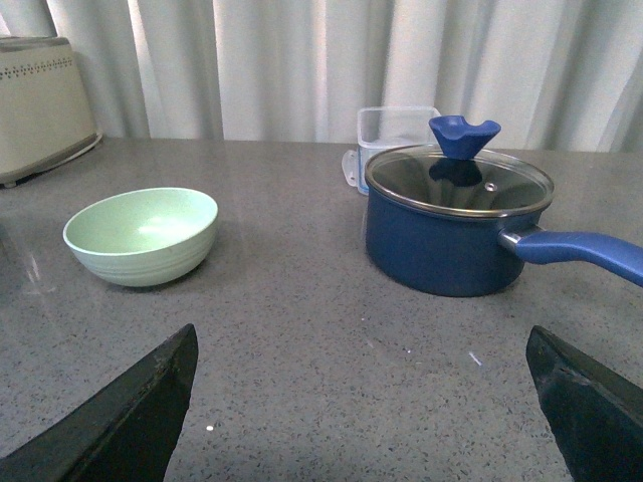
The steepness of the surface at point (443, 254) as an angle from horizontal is 85 degrees.
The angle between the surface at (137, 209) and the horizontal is 74 degrees.
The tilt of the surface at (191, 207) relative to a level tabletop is 76 degrees.
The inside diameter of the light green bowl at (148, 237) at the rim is 0.129 meters.
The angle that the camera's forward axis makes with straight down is 60 degrees.
